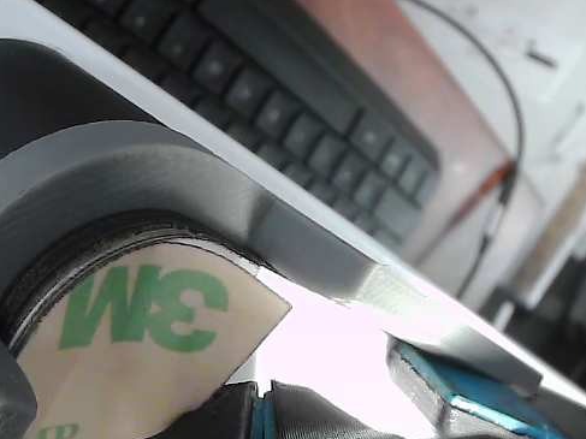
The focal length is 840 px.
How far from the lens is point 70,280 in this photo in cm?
9.9

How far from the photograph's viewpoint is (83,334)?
10.3 cm

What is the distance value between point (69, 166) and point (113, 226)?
0.011 m

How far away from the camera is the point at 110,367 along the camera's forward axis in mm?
109

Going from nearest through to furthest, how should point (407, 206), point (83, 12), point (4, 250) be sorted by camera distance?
point (4, 250)
point (83, 12)
point (407, 206)

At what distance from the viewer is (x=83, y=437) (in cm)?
11.1

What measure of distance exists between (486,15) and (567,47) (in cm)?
22.3

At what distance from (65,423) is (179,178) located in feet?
0.124

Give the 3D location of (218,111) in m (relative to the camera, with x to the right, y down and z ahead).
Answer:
(-0.051, -0.074, 0.563)

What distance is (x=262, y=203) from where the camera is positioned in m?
0.125

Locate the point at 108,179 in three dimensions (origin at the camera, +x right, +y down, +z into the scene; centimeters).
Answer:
(-2.4, -0.5, 10.4)

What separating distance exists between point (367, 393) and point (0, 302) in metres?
0.085

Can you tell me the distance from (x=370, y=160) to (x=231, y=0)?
0.796ft

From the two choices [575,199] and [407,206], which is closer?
[407,206]

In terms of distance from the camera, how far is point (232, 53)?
0.544 m

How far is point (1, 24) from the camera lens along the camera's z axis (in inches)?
5.50

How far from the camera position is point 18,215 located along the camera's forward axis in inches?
3.81

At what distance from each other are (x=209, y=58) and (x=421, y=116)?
0.925ft

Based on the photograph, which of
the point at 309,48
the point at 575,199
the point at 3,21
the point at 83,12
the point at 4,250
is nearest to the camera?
the point at 4,250

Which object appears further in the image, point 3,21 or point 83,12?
point 83,12

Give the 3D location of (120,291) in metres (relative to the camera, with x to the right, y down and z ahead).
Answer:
(-0.022, 0.009, 0.105)

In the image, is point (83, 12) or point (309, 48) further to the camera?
point (309, 48)

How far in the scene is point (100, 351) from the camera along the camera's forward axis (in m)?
0.107
